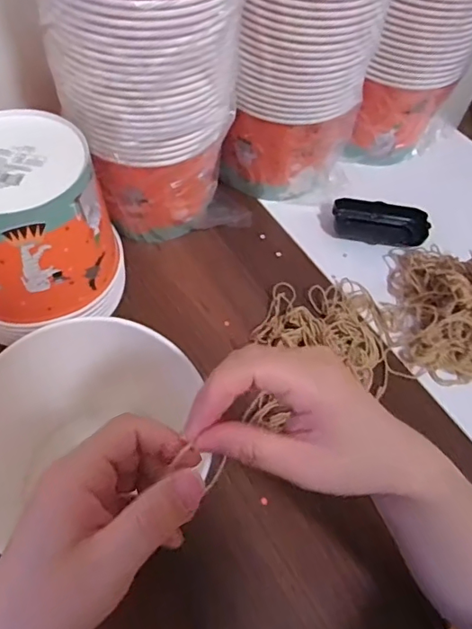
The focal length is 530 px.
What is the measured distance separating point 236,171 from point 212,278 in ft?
0.509

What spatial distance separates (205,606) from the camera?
424mm

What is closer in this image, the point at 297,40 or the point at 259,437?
the point at 259,437

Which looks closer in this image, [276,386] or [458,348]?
[276,386]

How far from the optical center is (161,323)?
0.539 meters

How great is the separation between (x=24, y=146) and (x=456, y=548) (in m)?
0.434

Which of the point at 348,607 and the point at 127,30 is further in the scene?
the point at 348,607

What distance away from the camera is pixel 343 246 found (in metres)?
0.628

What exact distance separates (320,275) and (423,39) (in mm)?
275

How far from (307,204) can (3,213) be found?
1.262 ft

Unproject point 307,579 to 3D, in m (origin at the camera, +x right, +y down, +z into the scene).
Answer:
(0.055, 0.203, 0.437)

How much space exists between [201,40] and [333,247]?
310 millimetres

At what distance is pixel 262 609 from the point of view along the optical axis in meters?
0.426

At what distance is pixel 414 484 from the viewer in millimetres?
279

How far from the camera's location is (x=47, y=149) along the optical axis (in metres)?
0.437

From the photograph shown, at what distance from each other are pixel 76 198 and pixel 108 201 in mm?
122

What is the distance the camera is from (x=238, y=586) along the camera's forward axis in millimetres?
431

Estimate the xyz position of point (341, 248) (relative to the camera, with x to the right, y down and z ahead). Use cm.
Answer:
(12.5, -8.1, 62.7)

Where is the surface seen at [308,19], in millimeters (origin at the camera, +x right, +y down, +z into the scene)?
(65, -264, 448)

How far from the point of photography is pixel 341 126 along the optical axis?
56.6 centimetres

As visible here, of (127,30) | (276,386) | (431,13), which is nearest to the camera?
(276,386)

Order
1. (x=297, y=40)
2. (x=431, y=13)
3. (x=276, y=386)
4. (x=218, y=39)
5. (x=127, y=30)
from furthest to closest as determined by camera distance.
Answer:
(x=431, y=13) → (x=297, y=40) → (x=218, y=39) → (x=127, y=30) → (x=276, y=386)

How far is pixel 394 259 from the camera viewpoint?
24.30 inches
